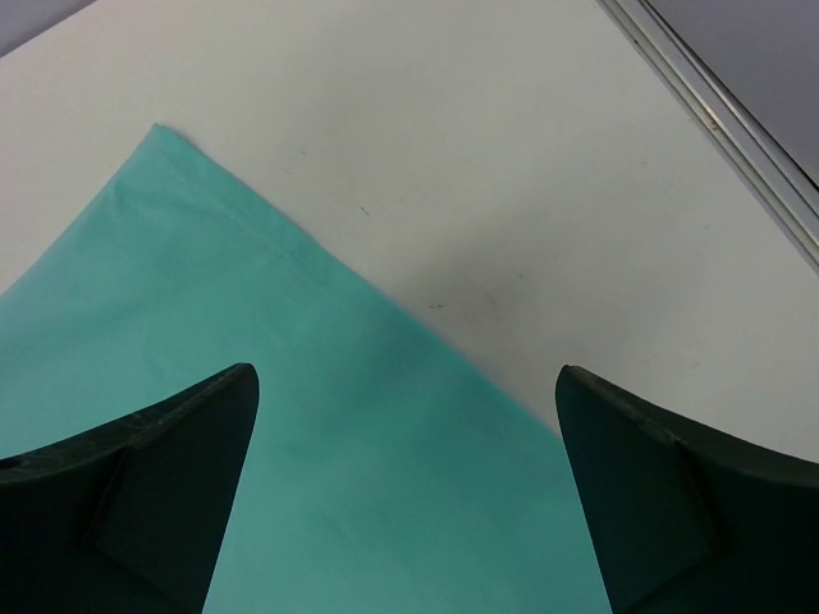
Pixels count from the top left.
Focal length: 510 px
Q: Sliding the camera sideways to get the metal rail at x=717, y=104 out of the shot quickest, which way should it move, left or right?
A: Left
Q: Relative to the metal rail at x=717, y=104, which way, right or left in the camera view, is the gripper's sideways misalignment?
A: Left
